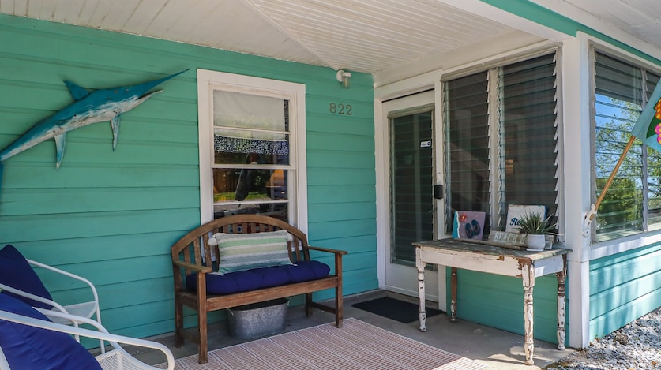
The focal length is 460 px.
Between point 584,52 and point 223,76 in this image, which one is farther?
point 223,76

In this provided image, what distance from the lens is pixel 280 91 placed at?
4.36m

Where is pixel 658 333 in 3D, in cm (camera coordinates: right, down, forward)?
(262, 119, 343)

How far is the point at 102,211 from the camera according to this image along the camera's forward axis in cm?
352

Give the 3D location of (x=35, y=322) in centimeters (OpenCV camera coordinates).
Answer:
(-92, 44, 150)

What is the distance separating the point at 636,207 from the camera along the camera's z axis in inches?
148

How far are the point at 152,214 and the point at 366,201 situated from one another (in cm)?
215

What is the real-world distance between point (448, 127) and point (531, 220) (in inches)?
47.8

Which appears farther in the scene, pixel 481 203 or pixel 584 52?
pixel 481 203

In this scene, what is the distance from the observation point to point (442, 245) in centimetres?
352

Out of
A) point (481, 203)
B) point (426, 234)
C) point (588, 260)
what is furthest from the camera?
point (426, 234)

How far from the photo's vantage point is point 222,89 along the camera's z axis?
407 cm

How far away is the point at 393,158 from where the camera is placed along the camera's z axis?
4.96 meters

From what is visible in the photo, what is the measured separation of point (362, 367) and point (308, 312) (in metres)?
1.31

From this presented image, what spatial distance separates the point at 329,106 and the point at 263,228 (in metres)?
1.41

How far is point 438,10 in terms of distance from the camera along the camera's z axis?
3170 millimetres

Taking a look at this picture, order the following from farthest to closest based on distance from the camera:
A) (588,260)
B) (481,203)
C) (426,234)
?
(426,234), (481,203), (588,260)

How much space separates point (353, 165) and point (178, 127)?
1.78 metres

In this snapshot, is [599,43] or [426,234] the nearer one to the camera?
[599,43]

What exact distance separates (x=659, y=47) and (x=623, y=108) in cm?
95

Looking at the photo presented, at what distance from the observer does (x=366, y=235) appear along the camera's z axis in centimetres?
488

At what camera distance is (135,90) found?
3562 millimetres

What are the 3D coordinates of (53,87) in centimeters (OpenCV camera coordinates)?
(-192, -67, 338)
